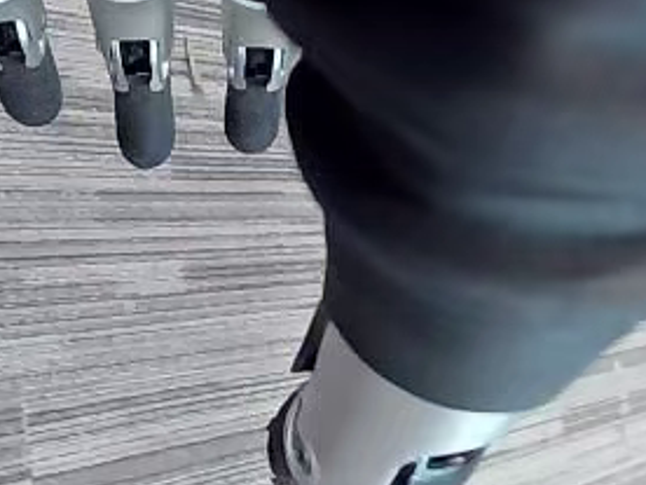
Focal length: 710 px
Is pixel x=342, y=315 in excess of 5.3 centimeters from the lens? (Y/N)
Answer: Y.
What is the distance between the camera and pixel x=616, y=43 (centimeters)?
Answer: About 5.5 centimeters.
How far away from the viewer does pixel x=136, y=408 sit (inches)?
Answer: I'd say 23.6 inches.
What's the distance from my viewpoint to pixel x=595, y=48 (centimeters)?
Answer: The depth is 5.6 centimeters.
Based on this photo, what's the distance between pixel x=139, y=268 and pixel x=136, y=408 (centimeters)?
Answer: Looks like 12.6 centimeters.
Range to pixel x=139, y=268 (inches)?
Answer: 24.4 inches.
